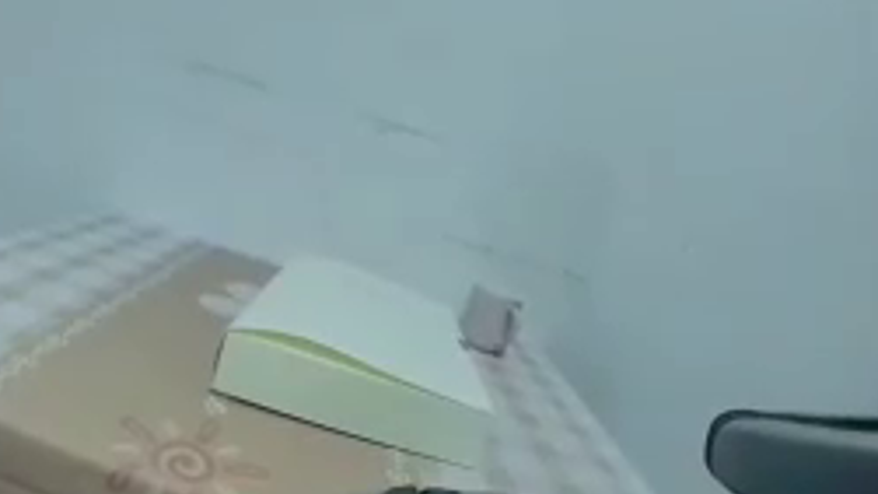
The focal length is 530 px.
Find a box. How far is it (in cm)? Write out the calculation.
Location: (362, 348)
Edges: (237, 315), (487, 395)
Size in the image = √((487 − 237)² + (395 − 315)²) = 262 px
Real size ≈ 23.1 cm
Distance = focal length × real size ÷ size in the image = 530 × 23.1 ÷ 262 = 46.7 cm
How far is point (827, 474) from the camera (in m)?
0.12
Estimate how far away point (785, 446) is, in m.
0.13
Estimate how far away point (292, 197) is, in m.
0.87
